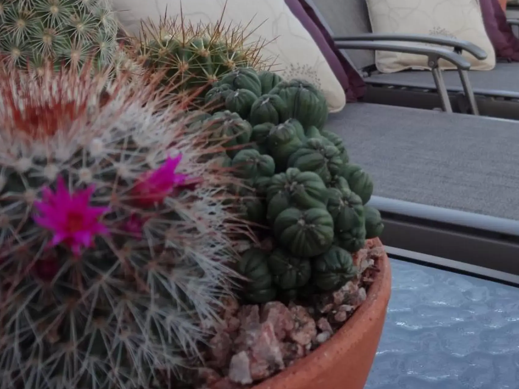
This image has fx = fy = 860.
Comparing the chaise lounge cushion at (234, 9) with the chair armrest at (423, 39), the nearer to the camera is the chaise lounge cushion.
Relative to the camera, the purple pillow trim at (317, 29) sits at a depth of 1.787 metres.
The Euclidean distance from the purple pillow trim at (317, 29) to the chaise lounge cushion at (234, 9) measures 0.315 metres.
From the chair armrest at (423, 39) to point (36, 252) it is 1.396 metres.
Along the depth axis, point (17, 36) lies beyond point (148, 202) by 0.176 metres.
Point (36, 252) is at a depth of 0.677 metres.
The actual distance between point (17, 36) and point (91, 298) is close to 0.319 metres.
